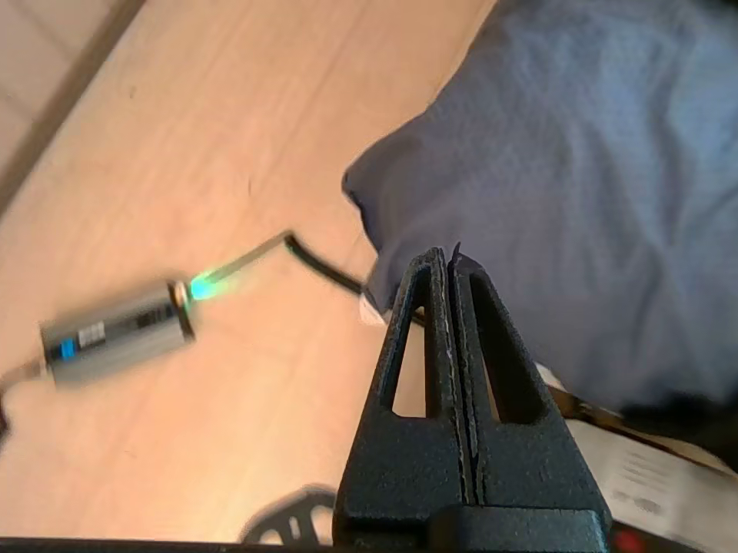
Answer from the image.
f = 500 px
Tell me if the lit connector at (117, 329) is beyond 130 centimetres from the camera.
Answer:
no
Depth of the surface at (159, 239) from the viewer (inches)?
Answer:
About 36.0 inches from the camera.
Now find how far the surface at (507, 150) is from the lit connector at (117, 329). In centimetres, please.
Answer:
The distance is about 77.1 centimetres.
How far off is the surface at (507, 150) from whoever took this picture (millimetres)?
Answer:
That's 337 millimetres.
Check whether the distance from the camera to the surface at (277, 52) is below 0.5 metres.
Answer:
no
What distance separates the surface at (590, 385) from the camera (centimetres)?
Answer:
41.7 centimetres, roughly.
